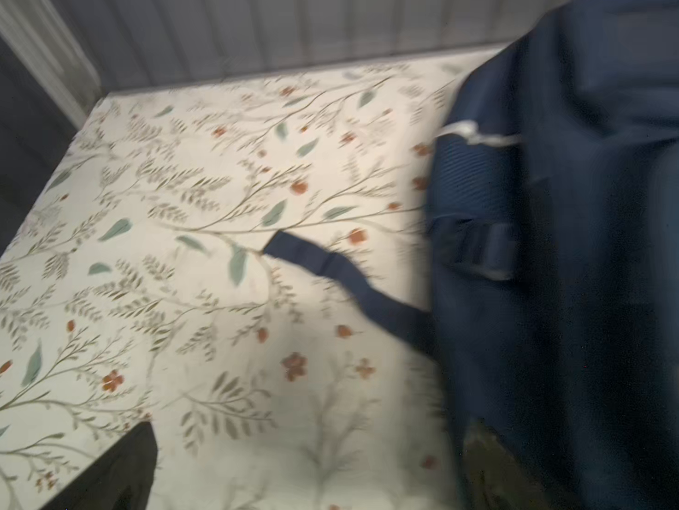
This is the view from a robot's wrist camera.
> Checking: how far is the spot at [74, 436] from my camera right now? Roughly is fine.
Approximately 181 mm.
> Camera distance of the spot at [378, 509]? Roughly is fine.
162 mm, roughly.
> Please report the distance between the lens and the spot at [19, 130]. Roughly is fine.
Approximately 334 mm.
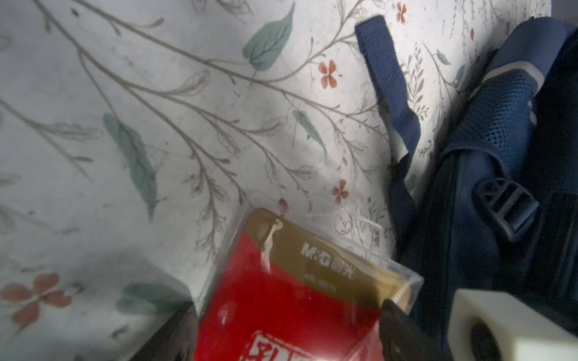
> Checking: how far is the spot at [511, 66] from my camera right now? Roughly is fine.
Approximately 185 mm.
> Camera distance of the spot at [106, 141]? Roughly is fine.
72 mm, roughly.
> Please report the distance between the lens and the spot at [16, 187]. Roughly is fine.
Approximately 62 mm.
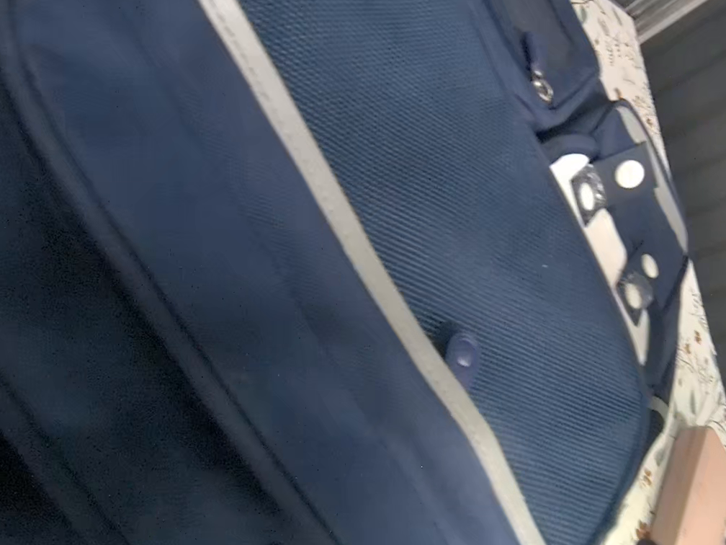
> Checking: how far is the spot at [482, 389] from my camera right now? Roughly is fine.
Approximately 159 mm.
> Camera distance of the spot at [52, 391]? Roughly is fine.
127 mm, roughly.
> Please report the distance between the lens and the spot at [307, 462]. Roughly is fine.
Approximately 128 mm.
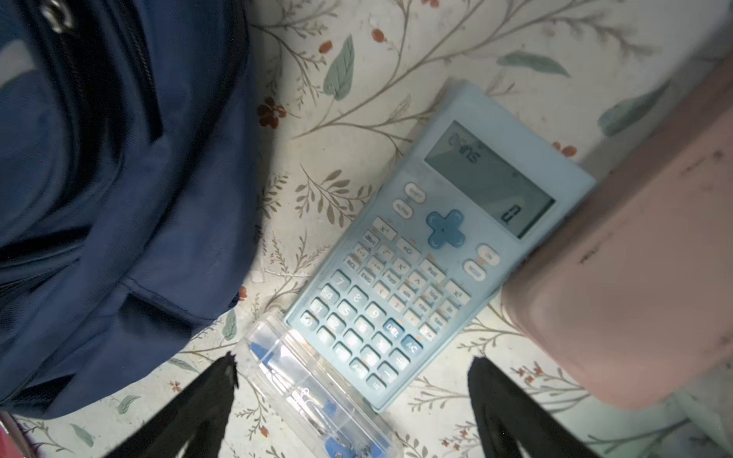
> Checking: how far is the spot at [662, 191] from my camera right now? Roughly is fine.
Approximately 107 mm.
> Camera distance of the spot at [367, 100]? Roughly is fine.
149 mm, roughly.
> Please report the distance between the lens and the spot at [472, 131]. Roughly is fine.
Approximately 129 mm.
